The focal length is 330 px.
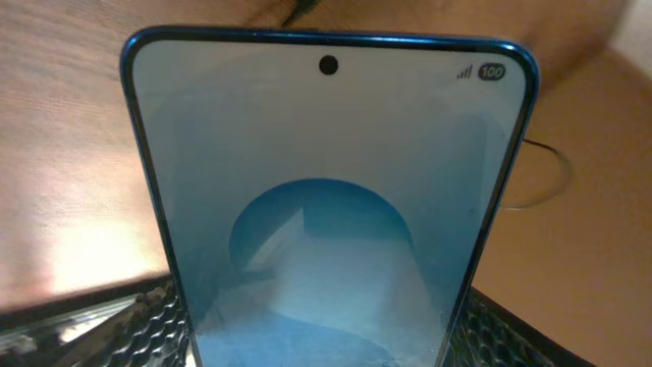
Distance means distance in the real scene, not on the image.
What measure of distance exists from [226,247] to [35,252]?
30.6 cm

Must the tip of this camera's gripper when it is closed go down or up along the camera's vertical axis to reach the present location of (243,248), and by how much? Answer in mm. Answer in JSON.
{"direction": "up", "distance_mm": 19}

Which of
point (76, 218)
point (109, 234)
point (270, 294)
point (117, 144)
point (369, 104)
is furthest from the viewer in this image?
point (109, 234)

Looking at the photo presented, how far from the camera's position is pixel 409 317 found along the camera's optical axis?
8.6 cm

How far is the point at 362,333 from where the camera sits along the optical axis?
90mm

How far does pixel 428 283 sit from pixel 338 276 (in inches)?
0.87

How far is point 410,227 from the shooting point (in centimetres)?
7.4

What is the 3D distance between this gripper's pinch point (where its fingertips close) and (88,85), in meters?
0.180

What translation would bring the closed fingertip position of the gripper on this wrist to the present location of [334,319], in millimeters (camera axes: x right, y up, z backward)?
(3, -2, 8)

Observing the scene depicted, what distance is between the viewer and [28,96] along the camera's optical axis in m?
0.169

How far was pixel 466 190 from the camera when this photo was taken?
0.230 ft

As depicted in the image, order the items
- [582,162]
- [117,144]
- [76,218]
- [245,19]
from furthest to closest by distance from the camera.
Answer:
1. [582,162]
2. [76,218]
3. [117,144]
4. [245,19]

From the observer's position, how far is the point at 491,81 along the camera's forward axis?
59 millimetres

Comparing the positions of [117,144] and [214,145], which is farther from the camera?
[117,144]

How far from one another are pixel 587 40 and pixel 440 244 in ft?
2.372

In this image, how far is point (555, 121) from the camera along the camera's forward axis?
0.758 meters

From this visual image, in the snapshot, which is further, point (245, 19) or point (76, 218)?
point (76, 218)

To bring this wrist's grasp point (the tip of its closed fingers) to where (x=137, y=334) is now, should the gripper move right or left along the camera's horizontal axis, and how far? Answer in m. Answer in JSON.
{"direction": "left", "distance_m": 0.038}

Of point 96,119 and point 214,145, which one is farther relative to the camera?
point 96,119

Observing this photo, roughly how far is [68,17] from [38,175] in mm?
119

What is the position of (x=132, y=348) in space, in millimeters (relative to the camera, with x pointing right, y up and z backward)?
(-39, -33, -67)

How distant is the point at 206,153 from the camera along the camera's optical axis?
66mm

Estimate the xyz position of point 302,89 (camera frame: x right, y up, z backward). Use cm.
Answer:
(-0.4, 1.7, -6.0)

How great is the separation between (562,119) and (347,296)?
87.3 cm

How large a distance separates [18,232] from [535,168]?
898 millimetres

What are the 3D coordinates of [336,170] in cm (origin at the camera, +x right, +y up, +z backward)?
(0.2, 0.3, -6.7)

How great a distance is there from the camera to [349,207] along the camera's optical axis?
0.071 meters
